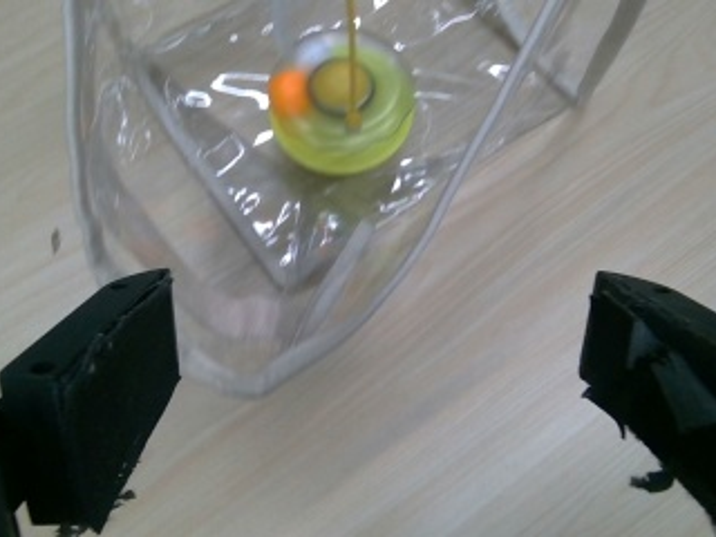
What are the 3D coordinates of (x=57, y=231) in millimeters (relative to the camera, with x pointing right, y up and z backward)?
(-194, 24, -302)

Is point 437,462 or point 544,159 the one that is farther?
point 544,159

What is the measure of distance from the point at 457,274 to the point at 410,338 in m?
0.052

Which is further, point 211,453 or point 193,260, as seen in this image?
point 193,260

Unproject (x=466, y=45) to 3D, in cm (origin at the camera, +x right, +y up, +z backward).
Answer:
(7.8, 16.1, -35.4)

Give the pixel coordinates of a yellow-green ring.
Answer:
(343,106)

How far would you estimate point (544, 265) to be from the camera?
0.317 m

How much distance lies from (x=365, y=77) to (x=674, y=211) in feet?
0.739

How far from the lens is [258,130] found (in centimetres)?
32.7

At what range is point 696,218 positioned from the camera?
0.332 metres

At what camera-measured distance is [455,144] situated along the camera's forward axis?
1.101ft

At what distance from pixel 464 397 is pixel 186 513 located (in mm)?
172

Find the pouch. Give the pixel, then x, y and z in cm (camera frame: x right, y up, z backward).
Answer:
(231, 236), at (-8.1, 2.1, -30.8)

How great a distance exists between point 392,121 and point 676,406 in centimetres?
23.2

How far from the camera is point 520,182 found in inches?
13.01

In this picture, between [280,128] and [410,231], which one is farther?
[410,231]

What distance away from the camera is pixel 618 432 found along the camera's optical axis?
0.294m

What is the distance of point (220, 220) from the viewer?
31.0 centimetres

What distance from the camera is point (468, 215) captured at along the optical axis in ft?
1.058
